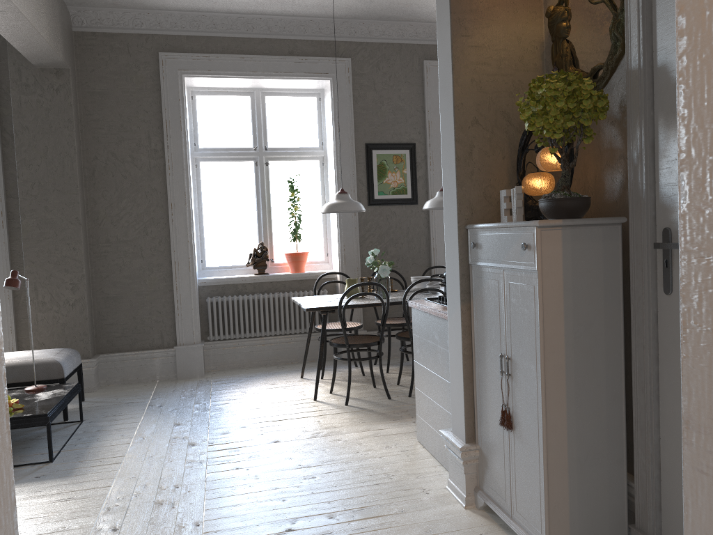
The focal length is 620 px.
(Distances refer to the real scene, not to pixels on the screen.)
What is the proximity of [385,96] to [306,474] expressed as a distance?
4.00 metres

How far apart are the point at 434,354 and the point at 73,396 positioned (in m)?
2.59

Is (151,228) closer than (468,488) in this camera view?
No

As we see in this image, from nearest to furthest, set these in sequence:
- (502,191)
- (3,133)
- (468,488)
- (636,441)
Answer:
(636,441), (502,191), (468,488), (3,133)

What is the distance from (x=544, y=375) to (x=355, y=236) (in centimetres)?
404

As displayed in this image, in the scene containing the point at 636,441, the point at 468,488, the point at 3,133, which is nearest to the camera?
the point at 636,441

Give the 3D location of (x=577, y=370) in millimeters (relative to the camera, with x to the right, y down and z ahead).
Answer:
(702, 373, 2227)

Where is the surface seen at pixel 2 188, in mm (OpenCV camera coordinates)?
(-3252, -675, 5268)

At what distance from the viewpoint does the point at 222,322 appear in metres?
6.03

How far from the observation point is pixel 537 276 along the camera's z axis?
7.13 ft

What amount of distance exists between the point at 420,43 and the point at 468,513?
188 inches

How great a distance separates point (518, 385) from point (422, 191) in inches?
160

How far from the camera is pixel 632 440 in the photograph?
7.83ft

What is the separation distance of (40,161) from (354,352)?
3.26m

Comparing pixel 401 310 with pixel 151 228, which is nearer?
pixel 151 228

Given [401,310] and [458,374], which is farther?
[401,310]

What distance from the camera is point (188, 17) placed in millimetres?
5547

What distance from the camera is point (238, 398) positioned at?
4.92 meters

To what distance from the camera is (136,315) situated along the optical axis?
5.62 meters

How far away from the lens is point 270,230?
628cm

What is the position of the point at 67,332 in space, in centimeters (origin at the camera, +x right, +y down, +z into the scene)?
(-271, 56, 530)

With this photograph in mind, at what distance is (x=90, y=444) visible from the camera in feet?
12.9

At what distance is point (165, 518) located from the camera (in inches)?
112
